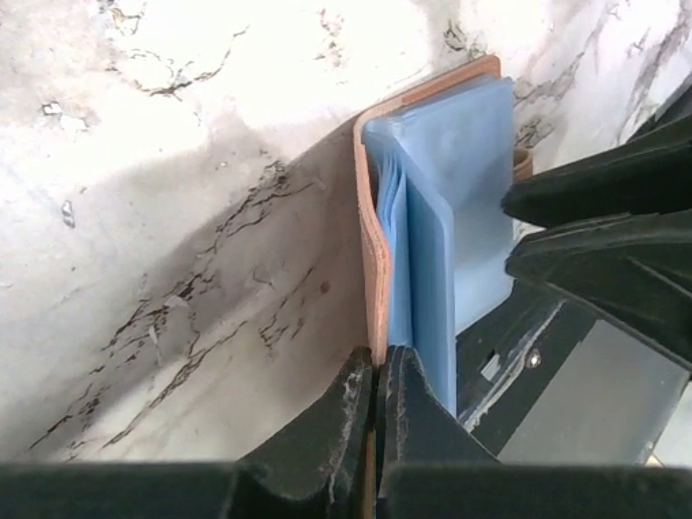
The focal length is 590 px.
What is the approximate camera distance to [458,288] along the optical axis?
224mm

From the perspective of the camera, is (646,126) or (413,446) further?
(646,126)

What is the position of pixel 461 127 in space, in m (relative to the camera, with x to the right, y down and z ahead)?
(0.040, -0.045, 0.201)

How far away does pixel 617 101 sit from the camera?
33.9 cm

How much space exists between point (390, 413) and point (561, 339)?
0.307 m

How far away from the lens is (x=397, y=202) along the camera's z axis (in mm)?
166

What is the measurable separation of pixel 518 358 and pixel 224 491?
31.7cm

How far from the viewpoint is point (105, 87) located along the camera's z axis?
0.427 feet

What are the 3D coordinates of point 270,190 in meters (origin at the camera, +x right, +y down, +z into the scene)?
(-0.020, -0.019, 0.169)

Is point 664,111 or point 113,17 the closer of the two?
point 113,17

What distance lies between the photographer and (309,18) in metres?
0.163

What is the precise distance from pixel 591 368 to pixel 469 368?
0.208m

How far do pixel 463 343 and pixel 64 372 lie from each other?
0.606ft

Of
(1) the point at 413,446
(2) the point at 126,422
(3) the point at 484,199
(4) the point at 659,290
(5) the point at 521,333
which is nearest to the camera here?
(1) the point at 413,446

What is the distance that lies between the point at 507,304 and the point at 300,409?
144mm

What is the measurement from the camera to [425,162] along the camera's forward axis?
7.68 inches

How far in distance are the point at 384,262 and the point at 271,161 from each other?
0.154 feet

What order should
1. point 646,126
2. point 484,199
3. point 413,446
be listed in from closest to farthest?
1. point 413,446
2. point 484,199
3. point 646,126

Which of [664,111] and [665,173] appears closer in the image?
[665,173]

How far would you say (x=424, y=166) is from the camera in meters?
0.195

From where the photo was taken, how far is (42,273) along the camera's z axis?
0.131 metres

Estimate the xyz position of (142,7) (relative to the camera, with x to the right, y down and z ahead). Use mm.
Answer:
(-42, -53, 131)

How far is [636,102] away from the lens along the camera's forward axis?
364mm
